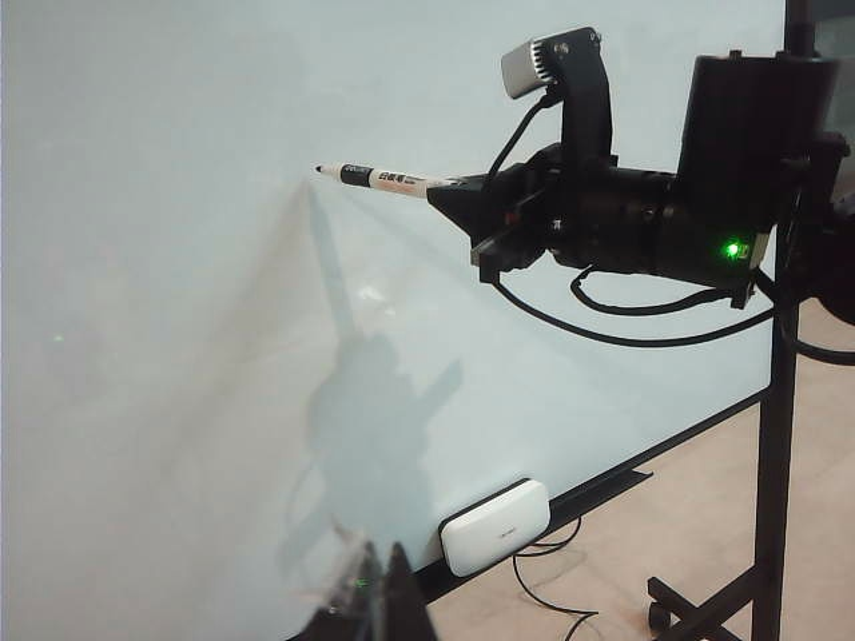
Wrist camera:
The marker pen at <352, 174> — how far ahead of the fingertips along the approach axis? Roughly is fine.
About 41 centimetres.
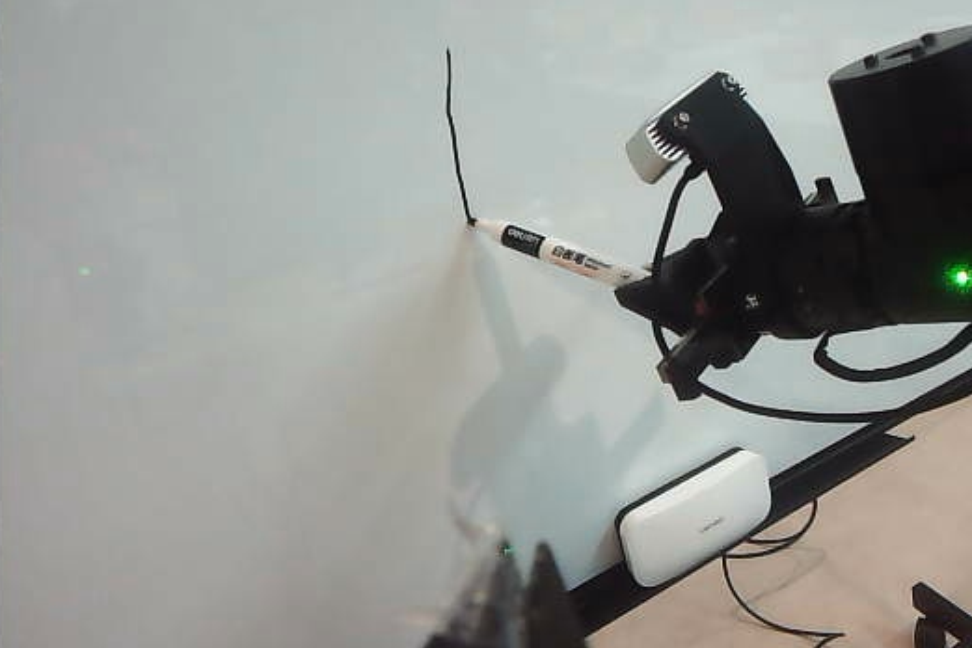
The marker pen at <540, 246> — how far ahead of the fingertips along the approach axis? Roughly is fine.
About 40 centimetres.
